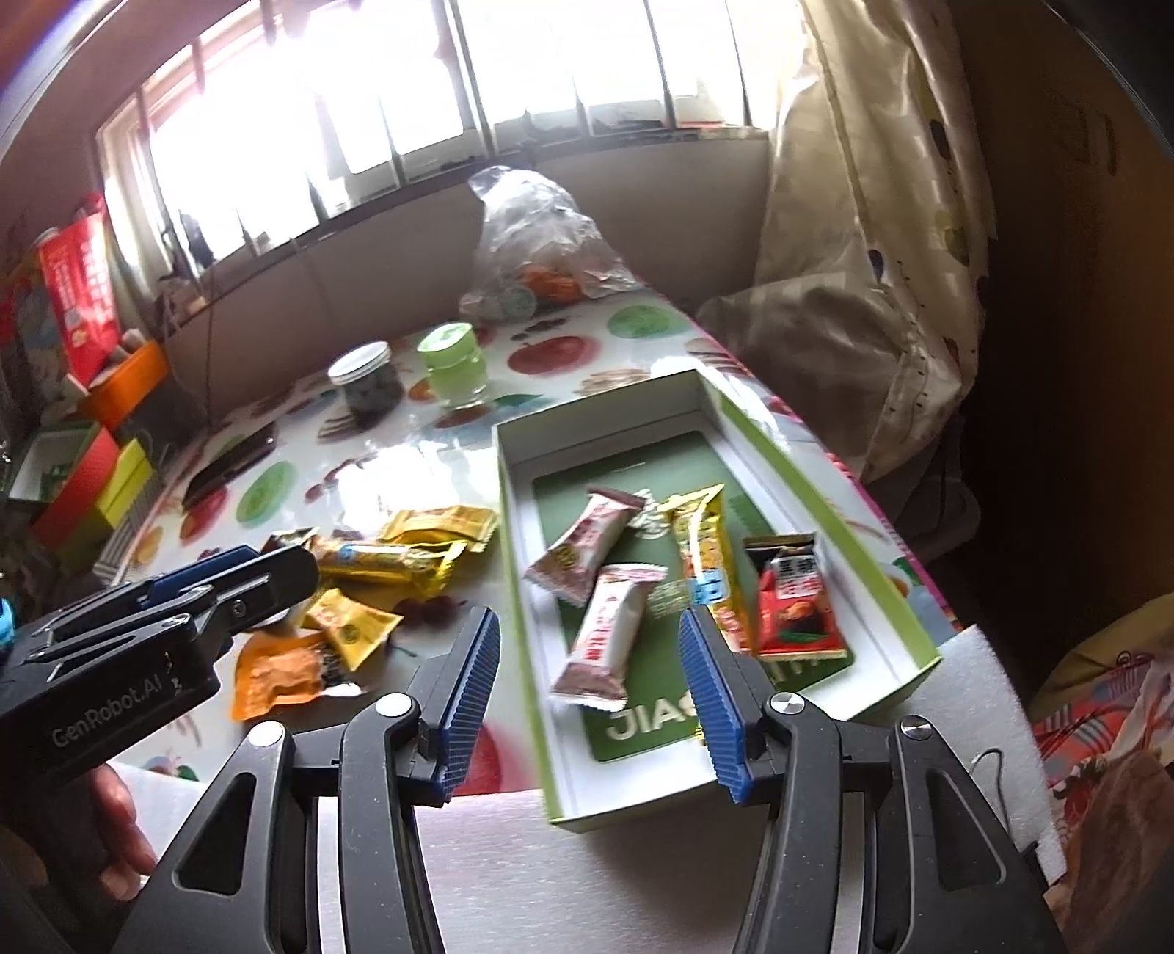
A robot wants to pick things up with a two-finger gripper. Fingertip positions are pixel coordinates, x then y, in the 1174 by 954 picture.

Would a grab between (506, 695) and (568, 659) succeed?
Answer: Yes

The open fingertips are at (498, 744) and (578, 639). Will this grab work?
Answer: Yes

